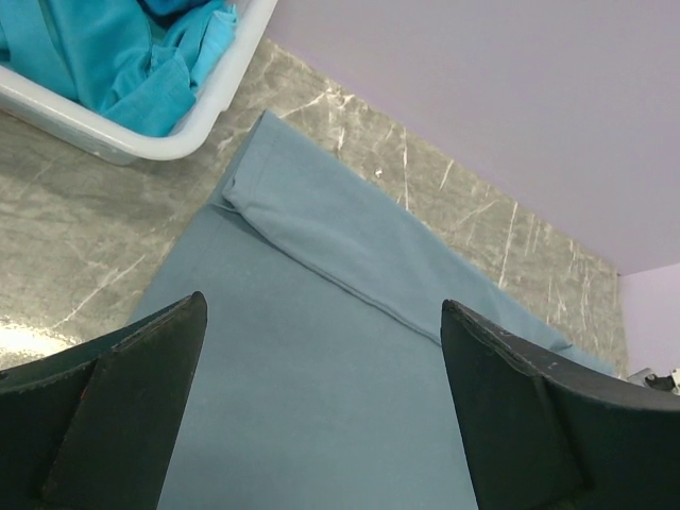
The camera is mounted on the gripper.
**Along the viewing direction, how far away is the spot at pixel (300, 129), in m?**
Roughly 0.450 m

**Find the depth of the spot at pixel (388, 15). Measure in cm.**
Roughly 42.0 cm

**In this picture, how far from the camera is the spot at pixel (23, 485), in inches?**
Roughly 2.7 in

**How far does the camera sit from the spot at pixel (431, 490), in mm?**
Roughly 421 mm

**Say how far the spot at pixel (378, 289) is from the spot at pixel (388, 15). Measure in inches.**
Roughly 11.1 in

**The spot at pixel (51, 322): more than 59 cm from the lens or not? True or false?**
False

